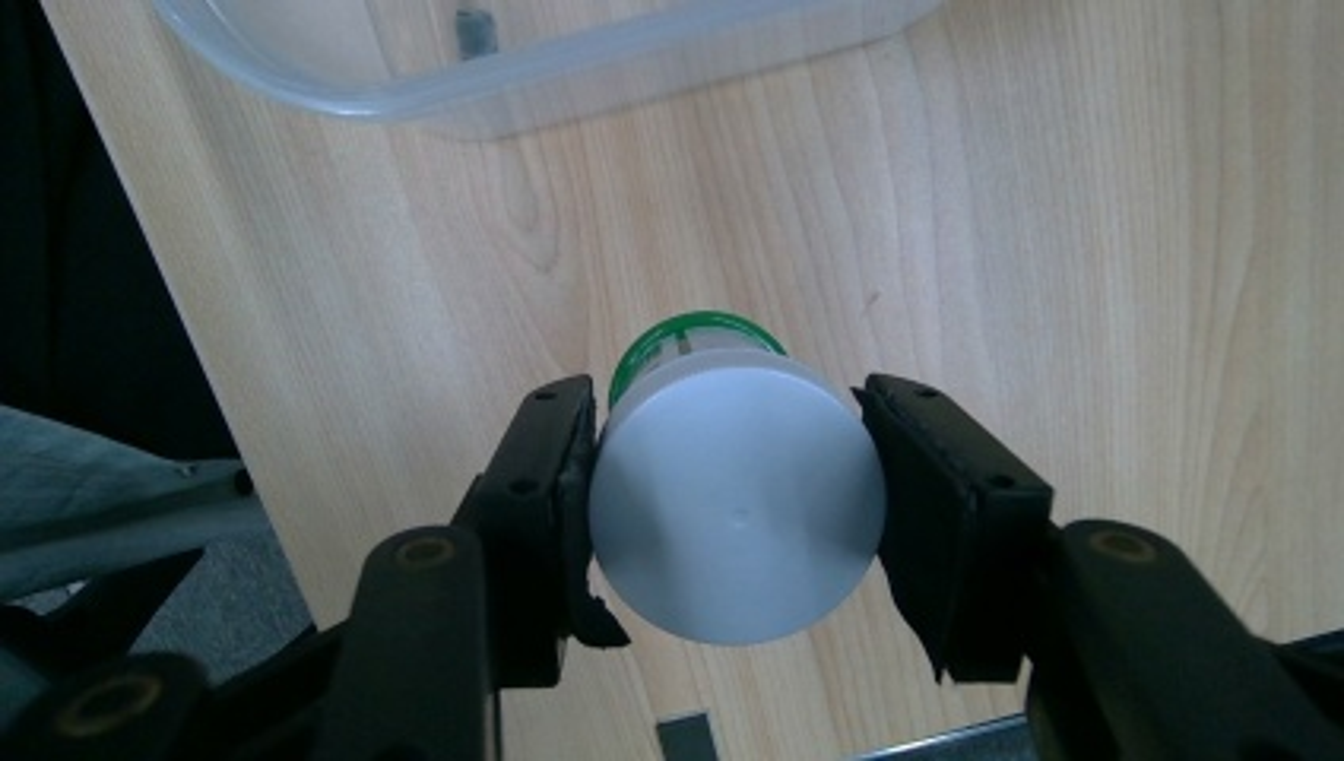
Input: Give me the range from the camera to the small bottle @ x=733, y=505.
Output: about 85 mm
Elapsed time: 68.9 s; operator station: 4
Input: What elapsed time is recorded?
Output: 68.9 s
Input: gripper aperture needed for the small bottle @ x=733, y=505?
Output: about 38 mm
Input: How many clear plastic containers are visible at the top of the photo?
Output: There is one clear plastic container visible.
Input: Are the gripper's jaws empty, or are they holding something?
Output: Holding something
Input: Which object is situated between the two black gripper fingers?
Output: A cylindrical object with a pale, round top is between the two gripper fingers.
